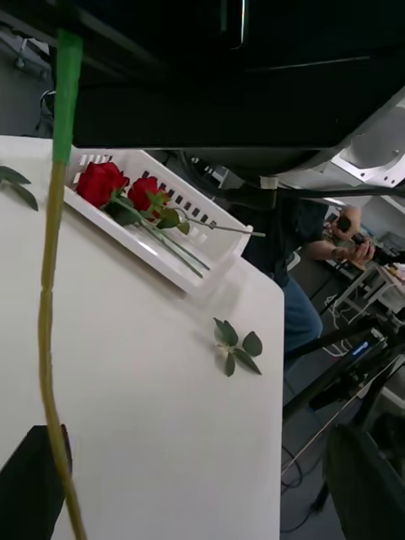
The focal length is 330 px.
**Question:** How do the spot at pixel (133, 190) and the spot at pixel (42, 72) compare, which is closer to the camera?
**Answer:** spot at pixel (133, 190)

